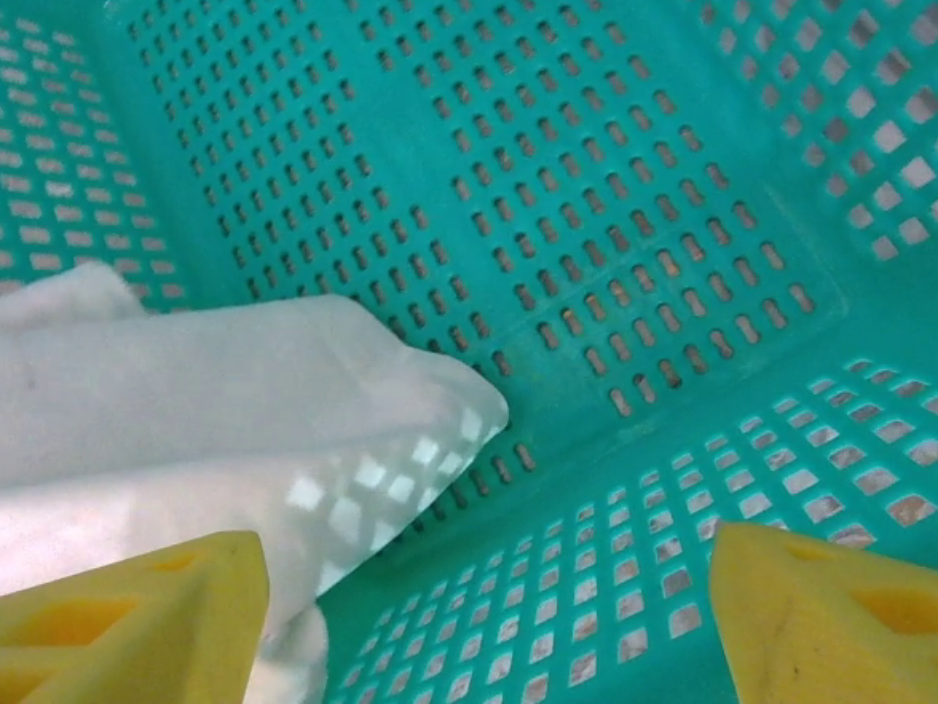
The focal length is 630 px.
(1) Where do I need to move, side to side and up and down, to be pointing at the basket @ x=610, y=179?
Solution: Approximately 2.0 inches right and 0.6 inches up.
(2) Along the gripper's forward direction, how far do the fingertips have left to the basket @ x=610, y=179?
Solution: Looks like 7.3 inches.
